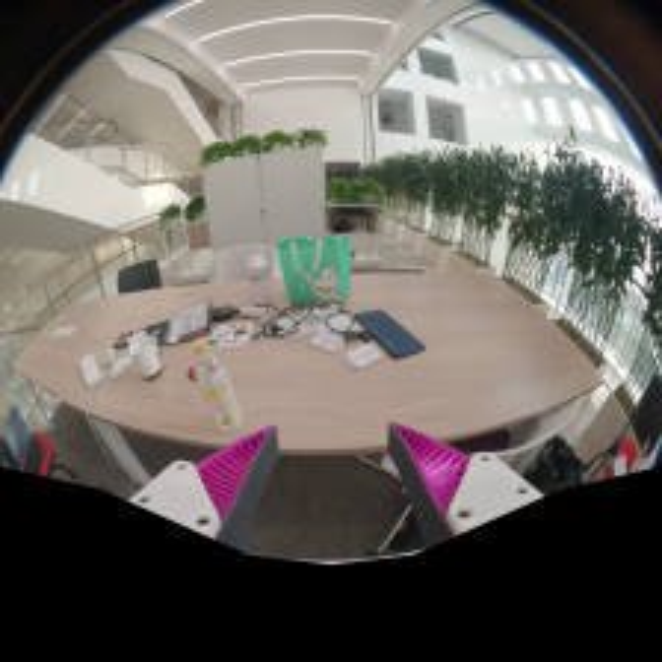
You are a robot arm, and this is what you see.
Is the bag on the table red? No, it's green.
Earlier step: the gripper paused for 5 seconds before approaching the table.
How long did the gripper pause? 5 seconds.
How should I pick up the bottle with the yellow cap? Grip it gently around the middle and keep it upright.
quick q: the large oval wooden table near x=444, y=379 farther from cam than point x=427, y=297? No
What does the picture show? A two-fingered gripper faces a wooden table holding a bag, bottles, cables and other items in a bright indoor space with plants.
